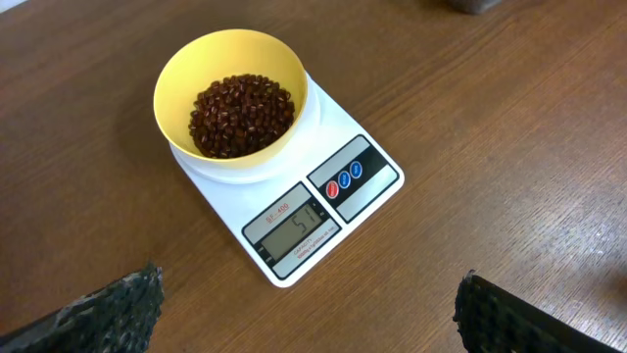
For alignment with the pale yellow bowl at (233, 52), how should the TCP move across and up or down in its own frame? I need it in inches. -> 2.8 to the left, then 1.9 up
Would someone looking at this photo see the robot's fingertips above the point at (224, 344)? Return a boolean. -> True
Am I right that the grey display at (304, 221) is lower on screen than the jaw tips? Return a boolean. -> False
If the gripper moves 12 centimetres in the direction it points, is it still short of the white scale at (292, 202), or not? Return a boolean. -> True
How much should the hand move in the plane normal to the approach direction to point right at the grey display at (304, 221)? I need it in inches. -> 0.3 to the left, then 3.3 down
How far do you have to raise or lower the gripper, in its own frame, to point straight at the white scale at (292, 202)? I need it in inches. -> 2.8 down
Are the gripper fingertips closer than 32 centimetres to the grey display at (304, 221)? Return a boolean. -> True
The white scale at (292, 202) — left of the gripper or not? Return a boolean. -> True
